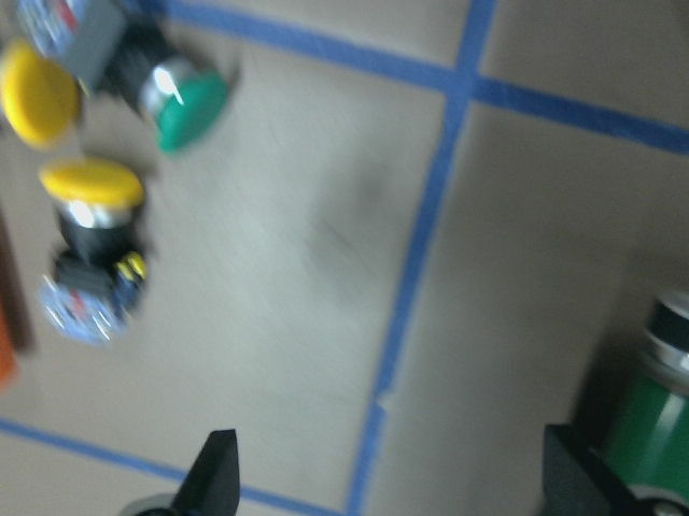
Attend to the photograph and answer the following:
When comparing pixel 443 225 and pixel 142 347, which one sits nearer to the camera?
pixel 443 225

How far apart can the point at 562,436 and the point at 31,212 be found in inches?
10.27

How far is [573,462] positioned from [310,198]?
0.515 ft

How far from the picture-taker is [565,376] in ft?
0.803

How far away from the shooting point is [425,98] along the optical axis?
0.217 metres

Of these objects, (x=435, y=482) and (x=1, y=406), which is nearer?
(x=435, y=482)

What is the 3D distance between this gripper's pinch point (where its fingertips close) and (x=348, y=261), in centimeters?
10.1

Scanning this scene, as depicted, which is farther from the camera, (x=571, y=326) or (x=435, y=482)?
(x=435, y=482)

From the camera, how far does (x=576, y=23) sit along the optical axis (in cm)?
20.2

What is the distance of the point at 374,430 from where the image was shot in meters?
0.268

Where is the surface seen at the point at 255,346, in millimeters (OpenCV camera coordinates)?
(-49, 46, 266)

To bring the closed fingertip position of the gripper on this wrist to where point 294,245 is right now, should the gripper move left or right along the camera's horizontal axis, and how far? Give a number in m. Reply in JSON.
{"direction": "left", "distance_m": 0.039}

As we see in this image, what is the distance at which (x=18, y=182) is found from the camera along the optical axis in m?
0.250

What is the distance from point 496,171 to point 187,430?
0.220 meters

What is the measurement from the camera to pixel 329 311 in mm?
253

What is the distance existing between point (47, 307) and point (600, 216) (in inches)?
11.00

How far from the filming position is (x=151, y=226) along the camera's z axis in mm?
251

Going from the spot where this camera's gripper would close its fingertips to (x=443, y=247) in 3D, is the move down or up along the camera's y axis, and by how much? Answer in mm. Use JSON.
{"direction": "up", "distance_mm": 63}

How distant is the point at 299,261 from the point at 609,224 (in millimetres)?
145

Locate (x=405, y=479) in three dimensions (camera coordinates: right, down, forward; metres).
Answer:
(0.032, 0.121, 0.273)

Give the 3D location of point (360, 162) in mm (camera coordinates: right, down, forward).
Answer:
(6, -44, 228)

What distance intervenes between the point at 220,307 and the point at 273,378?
0.158 ft

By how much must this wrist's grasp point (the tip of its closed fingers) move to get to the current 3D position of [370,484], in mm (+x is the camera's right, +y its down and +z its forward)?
(1, 68, 118)

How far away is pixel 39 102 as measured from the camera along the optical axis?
22.4 cm

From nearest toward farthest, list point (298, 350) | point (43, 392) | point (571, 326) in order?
1. point (571, 326)
2. point (298, 350)
3. point (43, 392)

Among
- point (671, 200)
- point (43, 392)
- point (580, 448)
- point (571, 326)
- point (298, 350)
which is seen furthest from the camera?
point (43, 392)

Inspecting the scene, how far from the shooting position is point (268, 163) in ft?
0.772
